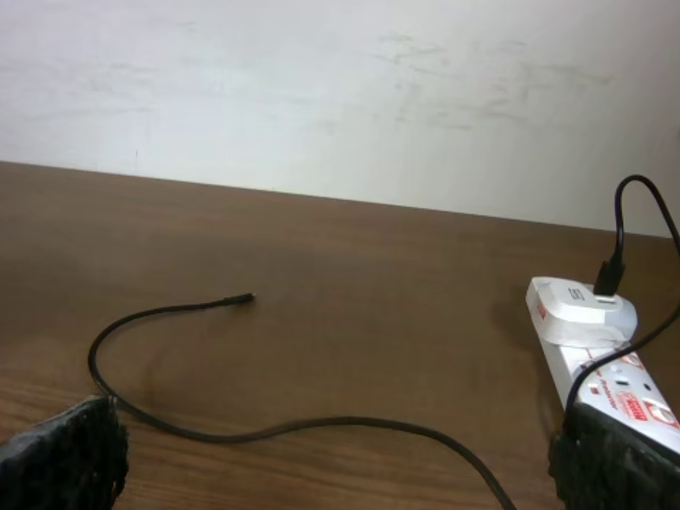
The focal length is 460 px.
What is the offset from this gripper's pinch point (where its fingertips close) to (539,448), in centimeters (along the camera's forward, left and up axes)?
(20.0, -12.8, -9.0)

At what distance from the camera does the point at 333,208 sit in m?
0.598

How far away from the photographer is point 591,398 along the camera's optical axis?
0.990ft

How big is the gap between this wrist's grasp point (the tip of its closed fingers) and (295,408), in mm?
229

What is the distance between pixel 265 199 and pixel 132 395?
13.67 inches

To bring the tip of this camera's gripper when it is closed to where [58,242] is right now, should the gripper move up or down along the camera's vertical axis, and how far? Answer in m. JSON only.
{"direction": "up", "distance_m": 0.047}

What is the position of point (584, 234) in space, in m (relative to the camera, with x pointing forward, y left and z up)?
(0.580, -0.311, 0.026)

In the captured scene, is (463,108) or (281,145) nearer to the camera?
(463,108)

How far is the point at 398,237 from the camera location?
538mm

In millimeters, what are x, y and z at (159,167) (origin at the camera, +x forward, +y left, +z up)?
(635, 249, 121)

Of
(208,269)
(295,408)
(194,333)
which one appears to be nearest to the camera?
(295,408)

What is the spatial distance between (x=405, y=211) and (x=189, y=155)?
0.300 metres

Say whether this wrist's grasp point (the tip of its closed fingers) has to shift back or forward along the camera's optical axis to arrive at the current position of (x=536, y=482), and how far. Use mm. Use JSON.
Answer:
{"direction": "forward", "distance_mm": 179}

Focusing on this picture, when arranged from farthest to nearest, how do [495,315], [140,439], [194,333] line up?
[495,315] > [194,333] > [140,439]

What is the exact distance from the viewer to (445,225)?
573 mm

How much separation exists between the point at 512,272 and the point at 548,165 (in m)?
0.171

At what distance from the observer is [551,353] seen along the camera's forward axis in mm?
353

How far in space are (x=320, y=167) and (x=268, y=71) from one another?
13.4 centimetres

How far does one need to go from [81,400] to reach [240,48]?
42.1cm

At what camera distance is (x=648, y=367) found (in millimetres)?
370

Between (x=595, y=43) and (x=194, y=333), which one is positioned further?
(x=595, y=43)

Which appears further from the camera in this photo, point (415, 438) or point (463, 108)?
point (463, 108)

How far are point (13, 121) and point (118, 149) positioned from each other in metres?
0.149

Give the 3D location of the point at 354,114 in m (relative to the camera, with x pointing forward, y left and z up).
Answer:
(0.566, -0.018, 0.174)

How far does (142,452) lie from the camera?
0.902 ft

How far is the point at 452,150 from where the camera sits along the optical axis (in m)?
0.573

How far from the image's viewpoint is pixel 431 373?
1.144 feet
